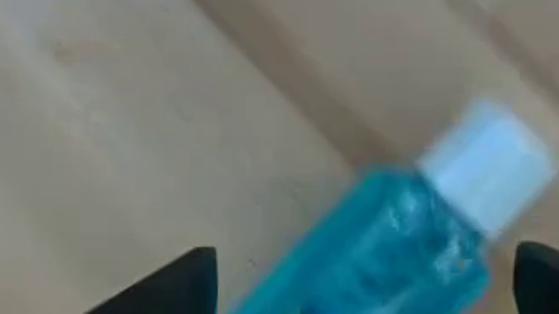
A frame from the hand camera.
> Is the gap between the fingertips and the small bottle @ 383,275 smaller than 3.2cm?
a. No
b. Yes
b
